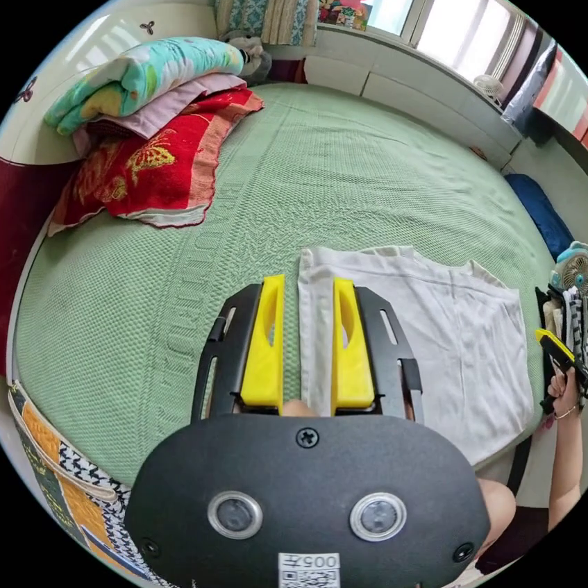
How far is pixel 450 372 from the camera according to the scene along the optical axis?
211 mm

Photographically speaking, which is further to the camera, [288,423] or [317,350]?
[317,350]

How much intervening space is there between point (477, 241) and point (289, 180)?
44.5 centimetres

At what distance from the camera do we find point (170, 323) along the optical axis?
212 millimetres

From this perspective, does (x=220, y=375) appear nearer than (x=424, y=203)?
Yes

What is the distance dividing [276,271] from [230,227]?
0.10m

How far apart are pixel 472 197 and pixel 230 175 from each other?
0.71m

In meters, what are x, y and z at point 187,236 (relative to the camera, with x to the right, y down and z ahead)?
(-0.160, -0.084, 0.260)

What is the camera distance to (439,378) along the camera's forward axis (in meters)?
0.21

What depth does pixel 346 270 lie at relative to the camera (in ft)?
0.83

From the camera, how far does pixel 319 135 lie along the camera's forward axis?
16.36 inches

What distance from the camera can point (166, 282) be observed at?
231 millimetres

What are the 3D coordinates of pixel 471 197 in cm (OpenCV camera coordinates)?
(56.2, -31.0, 41.2)

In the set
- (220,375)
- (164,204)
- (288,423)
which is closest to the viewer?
(288,423)

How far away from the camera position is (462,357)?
0.716 feet

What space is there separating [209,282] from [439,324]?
1.062 ft

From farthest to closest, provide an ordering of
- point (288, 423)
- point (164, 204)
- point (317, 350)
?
point (164, 204) → point (317, 350) → point (288, 423)

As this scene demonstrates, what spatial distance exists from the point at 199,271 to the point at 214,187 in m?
0.17

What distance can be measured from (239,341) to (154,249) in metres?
0.26

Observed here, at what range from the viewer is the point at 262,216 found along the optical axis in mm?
285

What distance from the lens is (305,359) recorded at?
210mm

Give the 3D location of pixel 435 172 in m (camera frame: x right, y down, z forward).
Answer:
(0.432, -0.378, 0.430)
